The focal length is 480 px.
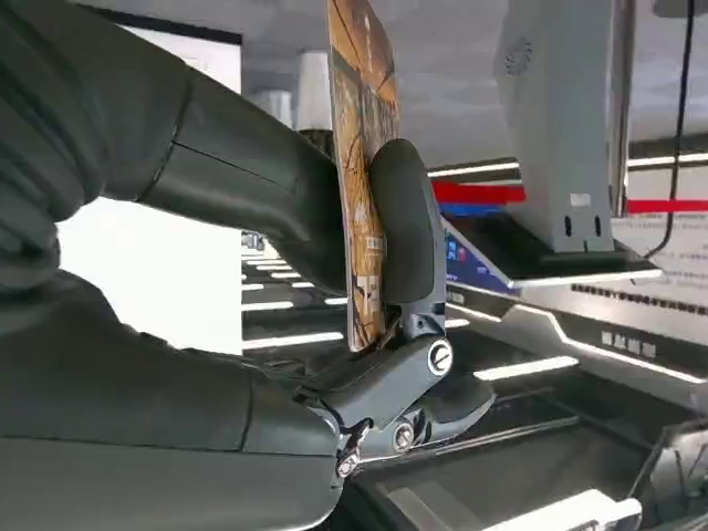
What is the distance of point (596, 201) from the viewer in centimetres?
111.3

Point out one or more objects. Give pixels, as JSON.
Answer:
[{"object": "card", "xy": [363, 166]}]

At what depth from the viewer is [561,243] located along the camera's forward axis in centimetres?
107.9

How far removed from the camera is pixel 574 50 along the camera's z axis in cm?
106.9

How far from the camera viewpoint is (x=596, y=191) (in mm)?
1112

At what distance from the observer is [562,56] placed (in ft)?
3.489

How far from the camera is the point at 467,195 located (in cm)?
123.6

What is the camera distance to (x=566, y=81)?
107.1 cm
